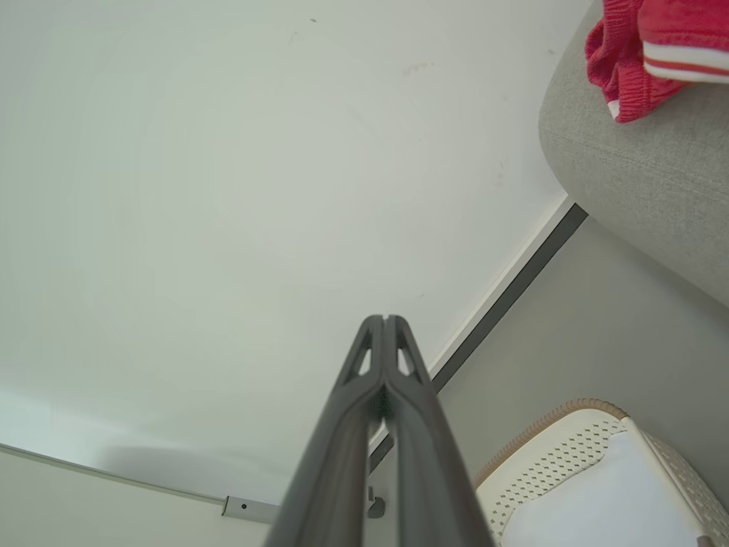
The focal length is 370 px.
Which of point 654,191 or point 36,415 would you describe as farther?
point 36,415

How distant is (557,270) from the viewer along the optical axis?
73.0 cm

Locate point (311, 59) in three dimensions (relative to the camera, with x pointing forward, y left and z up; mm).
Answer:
(587, 79, 322)

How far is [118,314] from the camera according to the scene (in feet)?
2.606

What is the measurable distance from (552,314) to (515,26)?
0.491 metres

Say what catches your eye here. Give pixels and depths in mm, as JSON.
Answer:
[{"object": "seat", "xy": [724, 205], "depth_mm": 189}, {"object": "clothing", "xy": [709, 38], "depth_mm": 150}]

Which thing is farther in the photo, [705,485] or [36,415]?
[36,415]

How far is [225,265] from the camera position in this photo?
74.8cm

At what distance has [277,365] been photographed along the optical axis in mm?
875

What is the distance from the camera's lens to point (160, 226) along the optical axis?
0.707 meters

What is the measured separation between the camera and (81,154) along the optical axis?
642 mm

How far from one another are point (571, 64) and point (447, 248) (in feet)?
1.383

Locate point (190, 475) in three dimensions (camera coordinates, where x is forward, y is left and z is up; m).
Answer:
(1.069, 0.512, -0.595)

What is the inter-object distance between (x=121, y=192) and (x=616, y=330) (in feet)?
2.818

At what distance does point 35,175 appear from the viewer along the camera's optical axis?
653mm

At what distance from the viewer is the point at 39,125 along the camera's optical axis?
24.31 inches

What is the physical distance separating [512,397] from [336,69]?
0.657 metres

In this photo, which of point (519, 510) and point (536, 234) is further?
point (536, 234)
